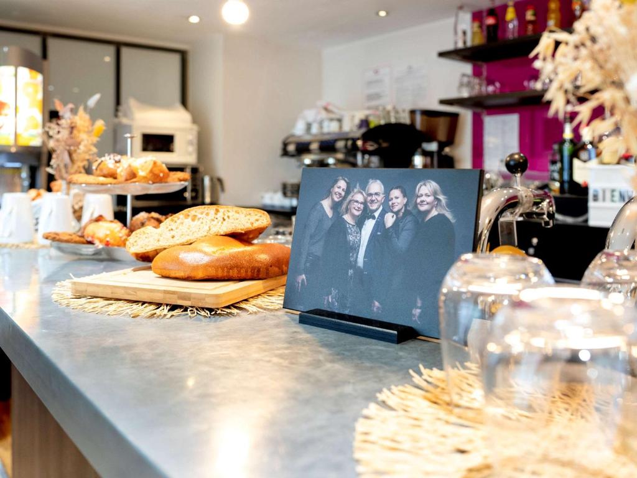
Which is nearer to the camera, would you say: the baguette at pixel <197, 229> or the framed family photo at pixel <381, 241>? Answer in a sentence.
For the baguette at pixel <197, 229> versus the framed family photo at pixel <381, 241>, closer to the camera is the framed family photo.

In this image, which is closer: the black photo stand at pixel <357, 325> or the round bread loaf at pixel <222, 260>? Answer in a sentence.
Of the black photo stand at pixel <357, 325> and the round bread loaf at pixel <222, 260>, the shallower in depth is the black photo stand.

Estimate how far from the lens the woven raffia placemat at pixel <163, 310> is. A rough figure will do. Answer in a sentence.
Along the camera's viewing axis, the woven raffia placemat at pixel <163, 310> is 5 feet out.

Give an estimate of the distance between the framed family photo at pixel <381, 241> and the round bread loaf at pixel <222, 260>. A rough figure will do. Answer in a sentence.
The framed family photo at pixel <381, 241> and the round bread loaf at pixel <222, 260> sit about 1 foot from each other.

What's the depth to the point at <369, 341>? A rough figure will do. Answer in a sentence.
Measured from the camera, the point at <369, 341> is 4 feet away.

